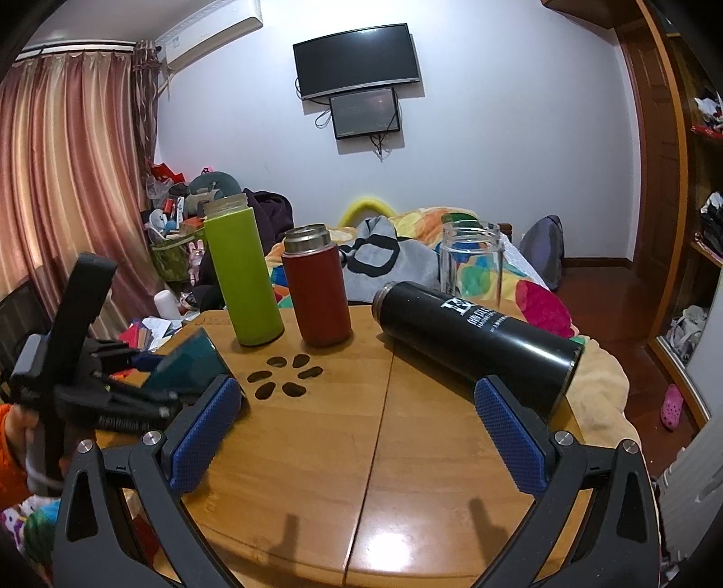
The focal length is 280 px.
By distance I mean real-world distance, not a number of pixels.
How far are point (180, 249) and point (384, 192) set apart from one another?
1418 mm

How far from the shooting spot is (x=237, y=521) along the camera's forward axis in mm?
128

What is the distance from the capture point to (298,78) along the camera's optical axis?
4.407ft

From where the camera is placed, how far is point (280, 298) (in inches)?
28.17

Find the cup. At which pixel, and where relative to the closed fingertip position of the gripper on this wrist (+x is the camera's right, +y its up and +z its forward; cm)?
(188, 362), offset (-13.2, -1.2, 6.0)

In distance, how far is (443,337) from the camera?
8.68 inches

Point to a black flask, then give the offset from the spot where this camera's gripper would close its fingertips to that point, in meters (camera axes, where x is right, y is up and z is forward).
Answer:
[474,339], offset (0.090, 0.007, 0.068)

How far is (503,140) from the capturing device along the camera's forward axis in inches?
54.11

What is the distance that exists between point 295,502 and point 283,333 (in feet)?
0.777

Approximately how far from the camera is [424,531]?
11.7cm

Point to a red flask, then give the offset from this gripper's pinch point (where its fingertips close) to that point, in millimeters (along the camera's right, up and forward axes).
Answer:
(318, 289), offset (-38, 47, 155)

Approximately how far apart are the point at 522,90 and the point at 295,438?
6.787 feet

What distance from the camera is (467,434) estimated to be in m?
0.177

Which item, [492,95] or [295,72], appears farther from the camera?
[295,72]

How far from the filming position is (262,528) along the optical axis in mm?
124

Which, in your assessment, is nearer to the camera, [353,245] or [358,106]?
[353,245]

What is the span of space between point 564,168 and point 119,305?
3.113 metres

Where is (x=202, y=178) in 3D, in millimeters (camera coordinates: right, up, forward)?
(-1150, 922, 1744)

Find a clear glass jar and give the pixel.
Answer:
(470, 267)

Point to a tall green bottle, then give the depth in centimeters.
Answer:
(241, 275), 30.2 centimeters

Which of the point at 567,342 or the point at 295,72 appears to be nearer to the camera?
the point at 567,342

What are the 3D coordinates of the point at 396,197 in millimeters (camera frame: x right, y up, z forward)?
(270, 663, 1715)

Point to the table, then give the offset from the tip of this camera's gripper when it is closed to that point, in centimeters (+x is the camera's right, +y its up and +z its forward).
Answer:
[316, 452], offset (-2.9, -7.5, 5.2)
